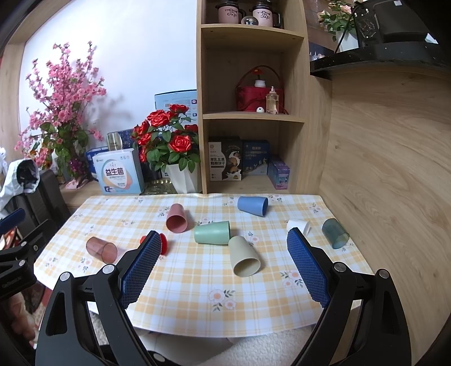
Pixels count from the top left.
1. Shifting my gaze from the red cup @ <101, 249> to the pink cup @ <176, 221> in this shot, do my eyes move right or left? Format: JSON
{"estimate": "right"}
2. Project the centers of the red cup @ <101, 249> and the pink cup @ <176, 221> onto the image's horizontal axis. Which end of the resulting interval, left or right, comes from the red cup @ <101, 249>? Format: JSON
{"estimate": "left"}
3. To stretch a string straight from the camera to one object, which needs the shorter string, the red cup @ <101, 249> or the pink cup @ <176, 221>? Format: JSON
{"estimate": "the red cup"}
